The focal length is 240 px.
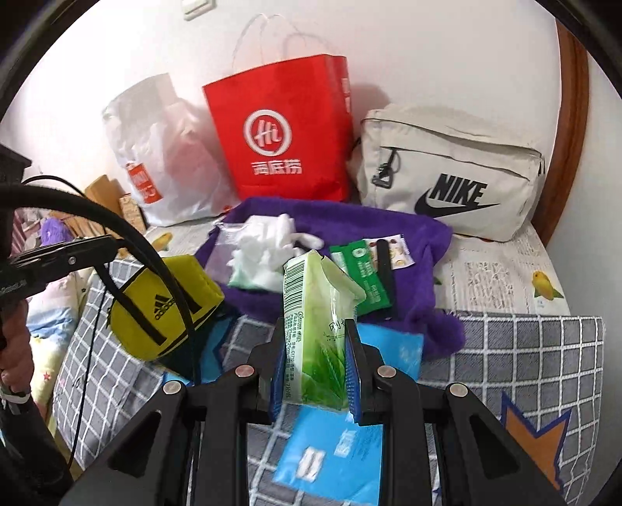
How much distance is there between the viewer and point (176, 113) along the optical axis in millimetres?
328

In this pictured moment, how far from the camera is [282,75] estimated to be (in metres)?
0.268

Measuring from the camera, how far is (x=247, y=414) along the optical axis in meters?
0.065

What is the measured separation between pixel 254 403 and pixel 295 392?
0.102 feet

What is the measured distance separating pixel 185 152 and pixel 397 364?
47.6 centimetres

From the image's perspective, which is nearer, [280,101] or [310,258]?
[310,258]

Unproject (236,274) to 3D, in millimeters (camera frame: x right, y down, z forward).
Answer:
(-102, 12, 296)

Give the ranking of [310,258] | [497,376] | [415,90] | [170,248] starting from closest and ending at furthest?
1. [310,258]
2. [497,376]
3. [415,90]
4. [170,248]

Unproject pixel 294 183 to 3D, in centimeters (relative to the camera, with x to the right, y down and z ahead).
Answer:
(-3.7, -14.4, 40.3)

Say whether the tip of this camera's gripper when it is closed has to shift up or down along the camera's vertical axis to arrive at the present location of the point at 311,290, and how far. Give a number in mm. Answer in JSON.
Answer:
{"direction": "up", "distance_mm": 25}

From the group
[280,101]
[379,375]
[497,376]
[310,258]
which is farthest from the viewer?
[280,101]

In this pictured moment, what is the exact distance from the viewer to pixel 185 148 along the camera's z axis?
0.371 m

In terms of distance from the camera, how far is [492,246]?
324 millimetres

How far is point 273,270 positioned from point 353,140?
0.288m

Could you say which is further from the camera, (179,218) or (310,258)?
(179,218)

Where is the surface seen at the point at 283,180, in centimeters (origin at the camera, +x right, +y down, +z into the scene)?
(-5.7, -15.0, 40.8)

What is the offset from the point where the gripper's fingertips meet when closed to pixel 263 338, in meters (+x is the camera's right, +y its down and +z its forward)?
(-0.064, 0.051, 0.143)

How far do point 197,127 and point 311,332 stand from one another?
61.4cm

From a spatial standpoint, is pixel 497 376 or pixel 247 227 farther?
pixel 247 227

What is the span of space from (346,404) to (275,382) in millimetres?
50

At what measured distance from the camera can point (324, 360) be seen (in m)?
0.097

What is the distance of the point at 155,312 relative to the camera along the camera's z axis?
16.8 centimetres

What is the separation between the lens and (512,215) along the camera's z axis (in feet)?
0.956

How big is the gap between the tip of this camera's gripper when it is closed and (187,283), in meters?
0.122

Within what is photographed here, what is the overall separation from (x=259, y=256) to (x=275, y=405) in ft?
0.783

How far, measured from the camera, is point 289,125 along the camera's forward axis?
32.6 centimetres

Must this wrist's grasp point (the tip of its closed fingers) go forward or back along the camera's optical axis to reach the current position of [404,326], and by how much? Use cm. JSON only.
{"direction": "forward", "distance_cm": 11.6}
